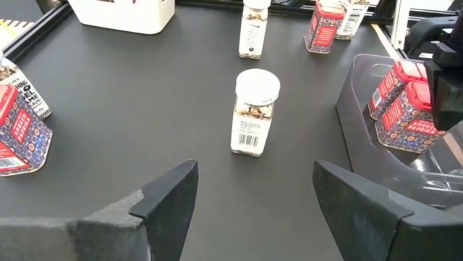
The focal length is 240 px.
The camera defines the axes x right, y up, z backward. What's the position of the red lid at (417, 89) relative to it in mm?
(227, 54, -287)
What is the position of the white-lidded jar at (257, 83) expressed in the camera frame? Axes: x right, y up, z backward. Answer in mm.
(25, 52, -242)
